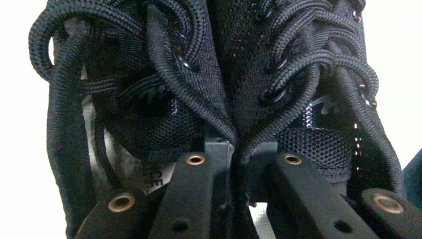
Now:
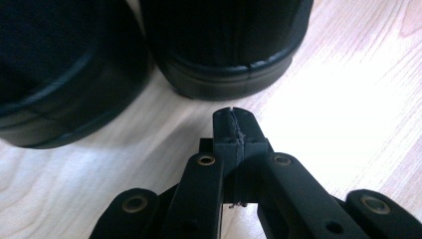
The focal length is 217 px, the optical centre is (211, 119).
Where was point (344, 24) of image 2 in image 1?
out of view
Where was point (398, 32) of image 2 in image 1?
out of view
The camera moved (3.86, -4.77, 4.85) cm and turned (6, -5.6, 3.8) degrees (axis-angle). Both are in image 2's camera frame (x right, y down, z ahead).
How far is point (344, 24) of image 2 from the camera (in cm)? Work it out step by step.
Match in image 1: out of view, so can't triangulate
Depth by eye ~ 13.7 cm
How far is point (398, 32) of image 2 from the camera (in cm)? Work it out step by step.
Match in image 1: out of view, so can't triangulate
Depth by eye ~ 13.8 cm
